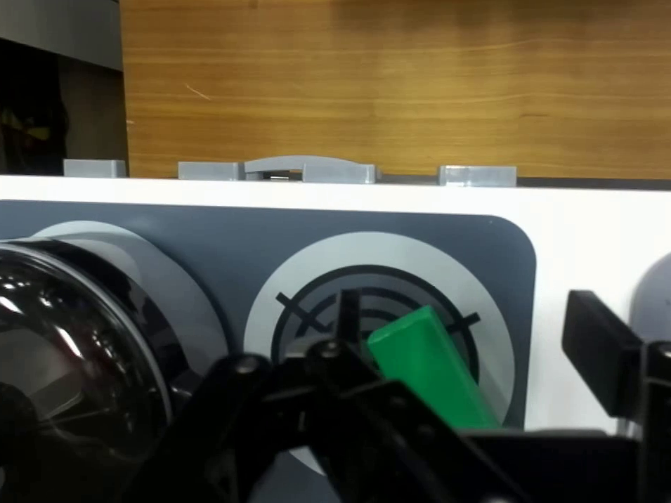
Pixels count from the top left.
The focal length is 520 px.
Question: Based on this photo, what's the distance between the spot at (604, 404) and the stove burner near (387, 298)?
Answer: roughly 9.8 cm

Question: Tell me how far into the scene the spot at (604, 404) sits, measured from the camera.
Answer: Maybe 13.5 cm.

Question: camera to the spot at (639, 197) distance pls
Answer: Estimated at 18.4 cm.

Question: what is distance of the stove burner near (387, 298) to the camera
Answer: Looks like 21.6 cm.

